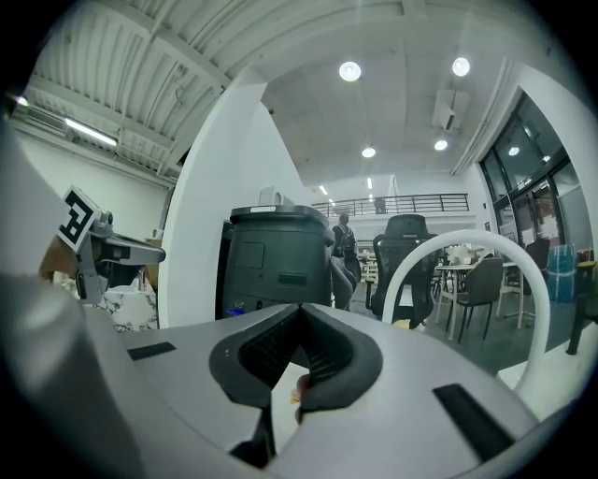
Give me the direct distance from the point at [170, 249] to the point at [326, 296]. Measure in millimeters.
707
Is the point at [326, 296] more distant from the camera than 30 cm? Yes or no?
Yes
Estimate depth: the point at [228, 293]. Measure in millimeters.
658
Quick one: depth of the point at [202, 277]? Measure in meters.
0.575
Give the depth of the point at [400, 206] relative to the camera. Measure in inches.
191.2
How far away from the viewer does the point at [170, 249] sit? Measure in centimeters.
45.5
